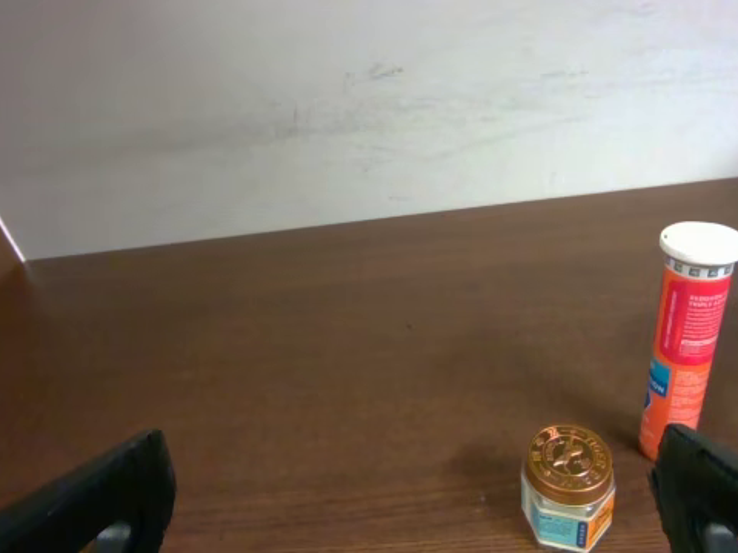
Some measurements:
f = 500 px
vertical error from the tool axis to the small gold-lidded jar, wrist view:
down by 105 mm
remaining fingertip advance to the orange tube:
125 mm
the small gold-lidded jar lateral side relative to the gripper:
right
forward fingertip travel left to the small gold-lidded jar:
82 mm
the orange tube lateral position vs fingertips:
right by 129 mm
